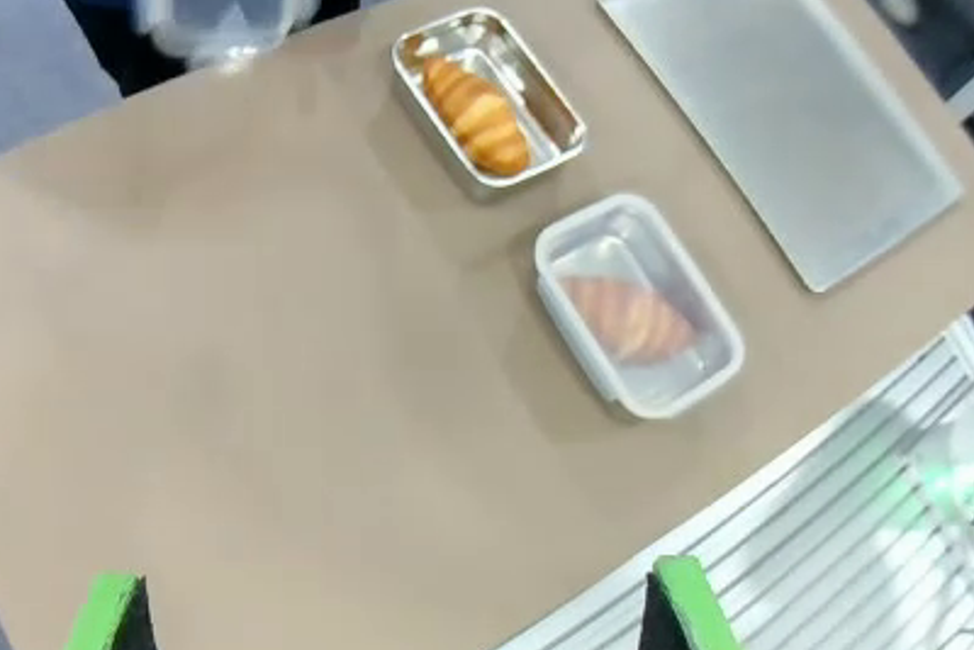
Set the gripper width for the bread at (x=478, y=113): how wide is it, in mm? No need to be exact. about 58 mm
